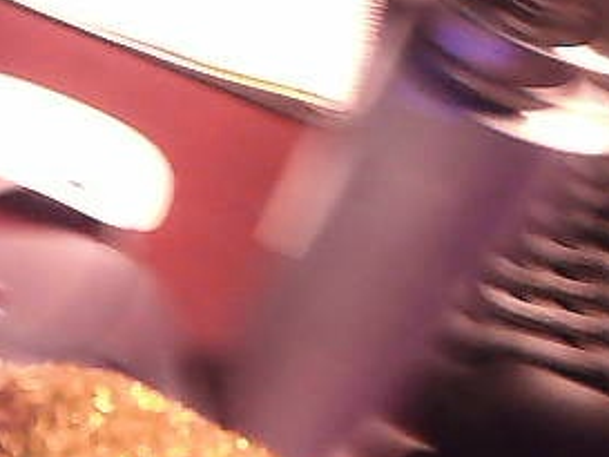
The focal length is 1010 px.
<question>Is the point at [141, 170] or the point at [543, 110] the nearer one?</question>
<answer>the point at [543, 110]</answer>
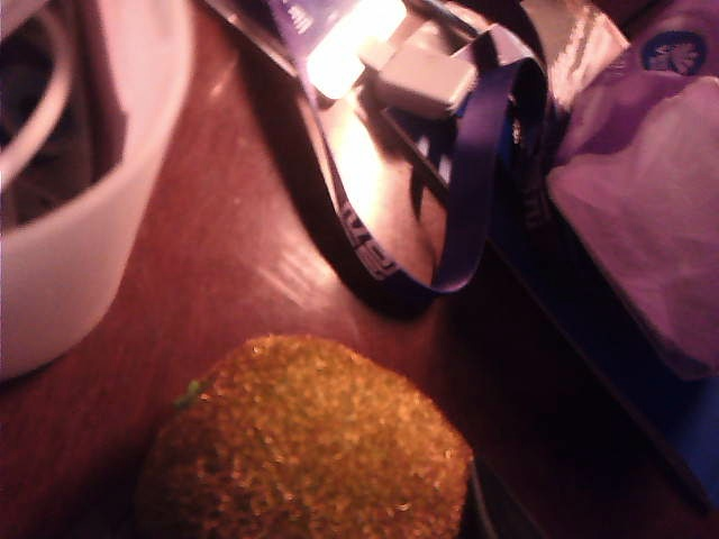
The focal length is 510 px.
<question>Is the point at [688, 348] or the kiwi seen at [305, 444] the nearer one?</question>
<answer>the kiwi seen at [305, 444]</answer>
